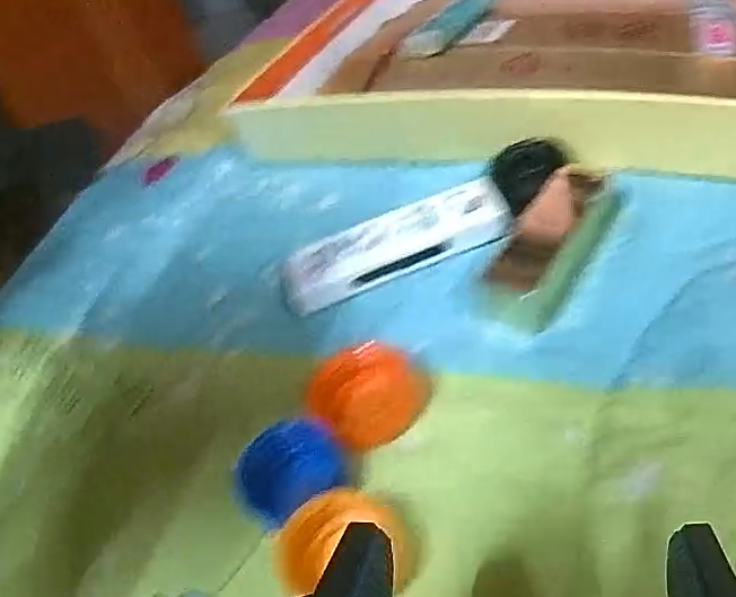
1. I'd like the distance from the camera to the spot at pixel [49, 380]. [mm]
around 262 millimetres
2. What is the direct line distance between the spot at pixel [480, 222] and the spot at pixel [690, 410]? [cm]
around 9.7 centimetres
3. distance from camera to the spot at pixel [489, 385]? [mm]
around 190 millimetres
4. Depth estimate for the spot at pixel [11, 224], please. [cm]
around 36.2 centimetres
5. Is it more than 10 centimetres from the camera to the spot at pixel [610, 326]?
yes
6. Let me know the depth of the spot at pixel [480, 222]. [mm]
around 229 millimetres
